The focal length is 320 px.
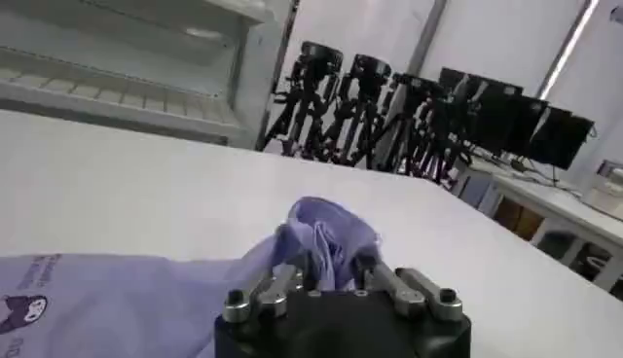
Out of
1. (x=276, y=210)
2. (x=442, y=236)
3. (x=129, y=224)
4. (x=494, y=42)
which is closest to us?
(x=129, y=224)

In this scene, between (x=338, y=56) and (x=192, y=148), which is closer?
(x=192, y=148)

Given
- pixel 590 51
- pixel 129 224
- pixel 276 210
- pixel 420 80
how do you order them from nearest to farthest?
1. pixel 129 224
2. pixel 276 210
3. pixel 420 80
4. pixel 590 51

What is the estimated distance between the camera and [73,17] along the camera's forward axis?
1030 mm

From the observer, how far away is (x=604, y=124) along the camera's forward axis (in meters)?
2.833

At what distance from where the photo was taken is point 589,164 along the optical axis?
301.5 centimetres

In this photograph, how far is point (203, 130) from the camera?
98.4 cm

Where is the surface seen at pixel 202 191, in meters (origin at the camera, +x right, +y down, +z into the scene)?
(-0.152, 0.011, 0.444)

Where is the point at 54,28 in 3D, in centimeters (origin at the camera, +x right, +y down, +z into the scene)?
(-82.7, -49.6, 102.5)

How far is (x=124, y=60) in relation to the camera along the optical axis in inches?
44.61

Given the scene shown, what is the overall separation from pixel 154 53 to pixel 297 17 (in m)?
0.691

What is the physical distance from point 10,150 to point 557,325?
71.8cm

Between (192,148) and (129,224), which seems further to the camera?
(192,148)

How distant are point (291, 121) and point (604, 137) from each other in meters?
3.158

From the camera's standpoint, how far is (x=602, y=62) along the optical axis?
2.486m

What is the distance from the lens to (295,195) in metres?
0.529

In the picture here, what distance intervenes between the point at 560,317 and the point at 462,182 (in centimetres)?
125.3

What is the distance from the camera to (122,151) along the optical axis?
47.8 centimetres

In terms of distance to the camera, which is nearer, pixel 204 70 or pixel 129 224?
pixel 129 224

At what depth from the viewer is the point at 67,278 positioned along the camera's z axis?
23.6cm

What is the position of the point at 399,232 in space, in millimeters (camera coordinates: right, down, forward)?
(143, 80, 526)

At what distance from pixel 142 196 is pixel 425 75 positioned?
1.997m

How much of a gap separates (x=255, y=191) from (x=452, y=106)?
138.6 cm
